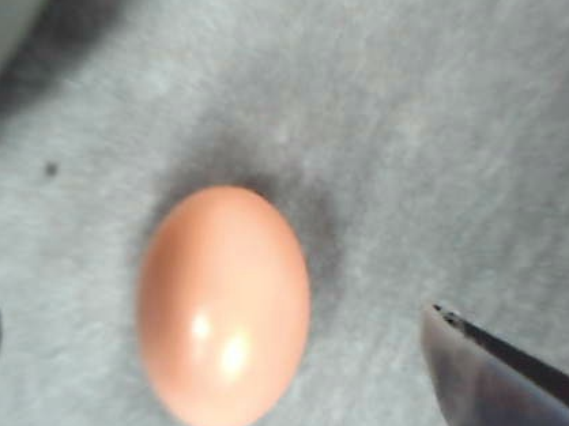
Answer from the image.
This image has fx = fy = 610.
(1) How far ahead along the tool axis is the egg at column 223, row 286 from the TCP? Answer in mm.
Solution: 7
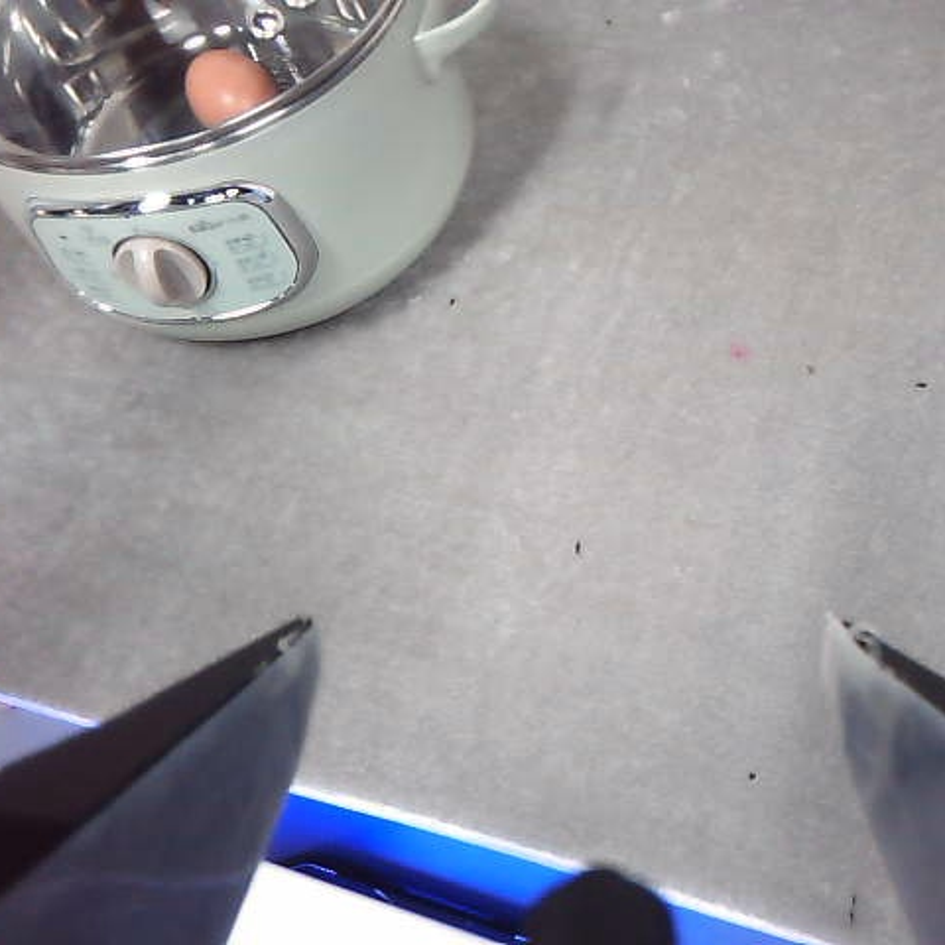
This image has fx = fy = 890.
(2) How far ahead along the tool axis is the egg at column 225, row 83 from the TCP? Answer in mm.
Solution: 380
